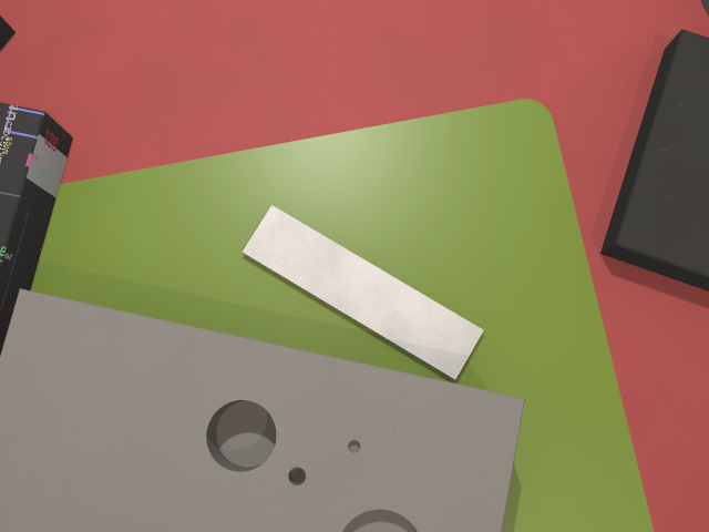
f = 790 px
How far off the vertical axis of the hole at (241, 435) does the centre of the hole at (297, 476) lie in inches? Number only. 1
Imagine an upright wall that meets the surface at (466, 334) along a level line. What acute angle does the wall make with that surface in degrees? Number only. 90
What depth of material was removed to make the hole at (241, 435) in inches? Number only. 1
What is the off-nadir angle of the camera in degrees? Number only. 10
